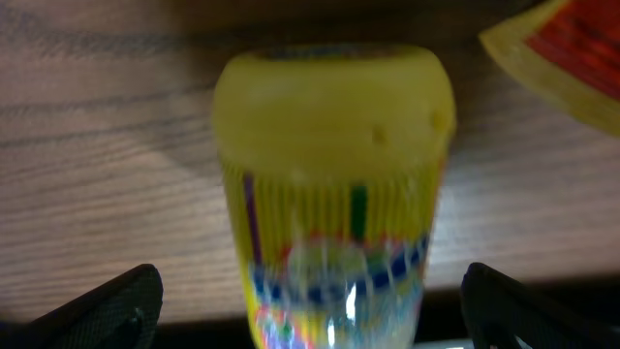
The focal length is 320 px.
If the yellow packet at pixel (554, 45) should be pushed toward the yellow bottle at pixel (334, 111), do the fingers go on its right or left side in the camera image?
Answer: right
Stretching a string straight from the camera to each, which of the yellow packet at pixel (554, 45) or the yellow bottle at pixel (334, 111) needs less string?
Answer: the yellow bottle
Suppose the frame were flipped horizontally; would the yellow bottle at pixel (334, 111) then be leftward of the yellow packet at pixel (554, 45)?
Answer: no
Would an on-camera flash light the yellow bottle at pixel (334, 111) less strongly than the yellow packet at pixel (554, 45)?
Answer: no
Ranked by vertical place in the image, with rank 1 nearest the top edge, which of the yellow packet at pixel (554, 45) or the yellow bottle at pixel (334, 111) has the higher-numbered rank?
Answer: the yellow bottle
